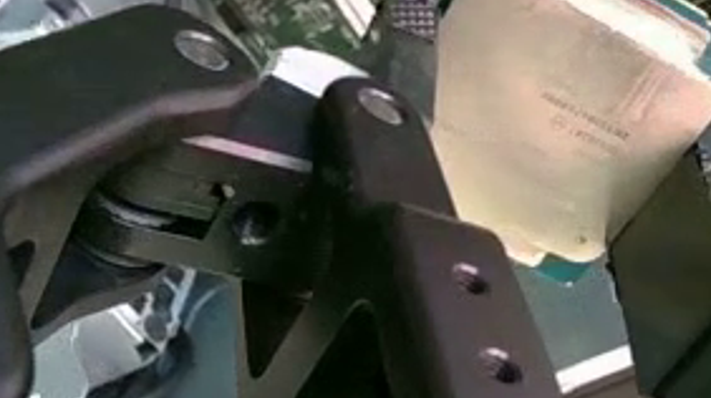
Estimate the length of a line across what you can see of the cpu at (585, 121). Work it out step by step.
Physical size ≈ 3.9 cm
Edges: (437, 34), (667, 170)
Apparent size = √((667 - 437)² + (170 - 34)²) = 267 px
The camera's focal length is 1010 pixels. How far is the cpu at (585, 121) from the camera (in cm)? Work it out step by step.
Depth = focal length · physical size / apparent size = 1010 · 3.9 / 267 = 14.8 cm
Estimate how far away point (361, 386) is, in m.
0.09
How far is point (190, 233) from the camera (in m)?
0.10
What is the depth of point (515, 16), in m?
0.14
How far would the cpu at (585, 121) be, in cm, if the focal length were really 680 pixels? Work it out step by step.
Depth = focal length · physical size / apparent size = 680 · 3.9 / 267 = 9.9 cm
